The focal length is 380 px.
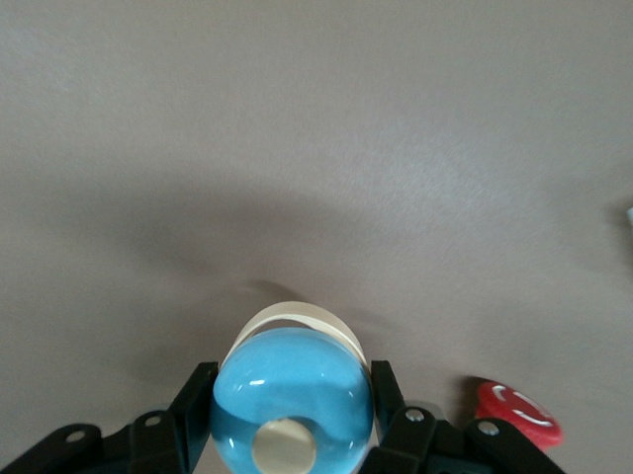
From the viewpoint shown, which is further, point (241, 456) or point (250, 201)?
point (250, 201)

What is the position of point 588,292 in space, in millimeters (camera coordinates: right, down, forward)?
(136, 27, 191)

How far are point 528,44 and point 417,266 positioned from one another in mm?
117

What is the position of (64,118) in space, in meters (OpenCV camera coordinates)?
(-0.121, -0.057, 0.180)

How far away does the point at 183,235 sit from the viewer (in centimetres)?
18.5

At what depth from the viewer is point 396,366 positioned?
0.635ft

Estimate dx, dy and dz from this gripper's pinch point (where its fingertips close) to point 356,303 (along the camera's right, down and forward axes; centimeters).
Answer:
(2.9, -2.7, 2.6)

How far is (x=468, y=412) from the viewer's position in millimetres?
196

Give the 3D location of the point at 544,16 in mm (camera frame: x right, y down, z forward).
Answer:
(106, -104, 177)

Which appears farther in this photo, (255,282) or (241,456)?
(255,282)

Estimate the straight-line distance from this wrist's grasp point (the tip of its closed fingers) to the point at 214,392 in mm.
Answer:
43

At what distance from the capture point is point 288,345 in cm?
12.5

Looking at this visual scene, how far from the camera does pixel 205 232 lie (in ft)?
0.608

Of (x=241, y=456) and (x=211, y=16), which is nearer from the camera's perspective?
(x=241, y=456)

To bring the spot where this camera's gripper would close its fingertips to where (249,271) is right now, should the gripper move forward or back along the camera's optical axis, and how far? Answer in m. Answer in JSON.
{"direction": "forward", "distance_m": 0.023}

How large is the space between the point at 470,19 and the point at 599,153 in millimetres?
90

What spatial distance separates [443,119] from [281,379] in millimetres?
138

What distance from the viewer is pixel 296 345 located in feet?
0.412

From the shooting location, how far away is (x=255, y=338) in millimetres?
132

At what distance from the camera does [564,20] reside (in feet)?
0.583

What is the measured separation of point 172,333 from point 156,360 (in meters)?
0.017

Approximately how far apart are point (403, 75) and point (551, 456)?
0.690 ft

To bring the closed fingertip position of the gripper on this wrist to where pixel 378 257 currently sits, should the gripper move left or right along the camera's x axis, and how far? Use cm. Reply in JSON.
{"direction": "right", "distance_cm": 4.0}

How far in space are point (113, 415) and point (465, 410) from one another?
0.181 m

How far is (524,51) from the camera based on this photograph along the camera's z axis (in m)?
0.179
